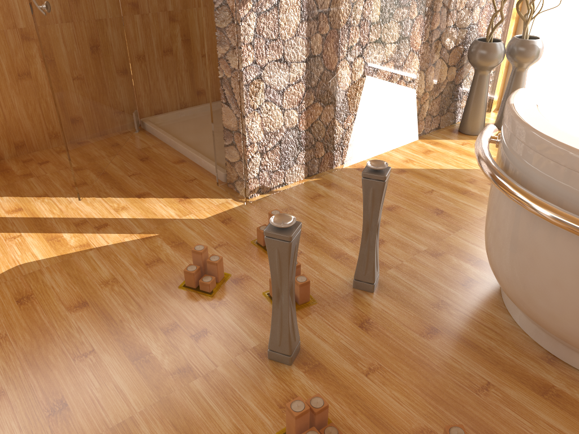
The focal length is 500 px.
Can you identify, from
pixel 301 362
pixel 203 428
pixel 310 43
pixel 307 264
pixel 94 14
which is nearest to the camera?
pixel 203 428

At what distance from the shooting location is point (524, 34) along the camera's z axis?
2843 mm

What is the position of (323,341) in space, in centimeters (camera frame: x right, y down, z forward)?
(11, 39, 157)

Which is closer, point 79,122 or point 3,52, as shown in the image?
point 79,122

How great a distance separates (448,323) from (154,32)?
7.82 ft

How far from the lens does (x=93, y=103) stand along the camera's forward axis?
7.95 ft

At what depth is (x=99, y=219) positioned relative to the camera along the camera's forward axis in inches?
86.8

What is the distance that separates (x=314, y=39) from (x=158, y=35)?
1.27m

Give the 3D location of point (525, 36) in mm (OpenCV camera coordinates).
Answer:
(1351, -1034, 2870)

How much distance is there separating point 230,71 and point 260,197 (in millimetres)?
600

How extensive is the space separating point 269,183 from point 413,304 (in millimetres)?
940

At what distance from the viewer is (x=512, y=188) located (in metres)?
1.23

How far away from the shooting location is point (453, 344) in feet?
5.11

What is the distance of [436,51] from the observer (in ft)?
9.02

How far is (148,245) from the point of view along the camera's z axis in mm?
2029

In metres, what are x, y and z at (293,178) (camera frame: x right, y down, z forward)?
(0.02, -0.19, 2.44)

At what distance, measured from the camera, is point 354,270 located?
6.17 ft

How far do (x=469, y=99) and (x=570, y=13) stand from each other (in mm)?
766

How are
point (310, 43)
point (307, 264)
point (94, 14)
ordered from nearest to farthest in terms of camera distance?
point (307, 264) → point (310, 43) → point (94, 14)

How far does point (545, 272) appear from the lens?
4.24 ft

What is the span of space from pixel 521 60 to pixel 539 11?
0.27 metres

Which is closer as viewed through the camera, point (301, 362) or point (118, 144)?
point (301, 362)

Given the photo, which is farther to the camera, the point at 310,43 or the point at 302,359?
the point at 310,43
